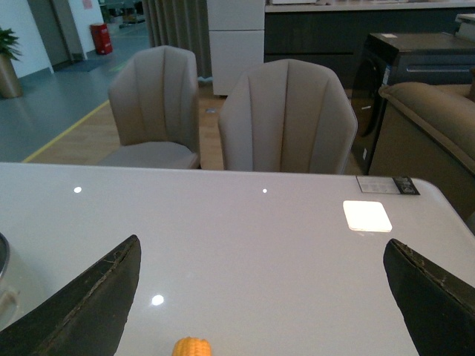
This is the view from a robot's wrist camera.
Aligning the TCP with the corn requires a shift to the left.
The picture puts the corn at a depth of 36.4 centimetres.
Seen from the wrist camera, the corn sits off the gripper axis vertically, at 28.8 centimetres down.
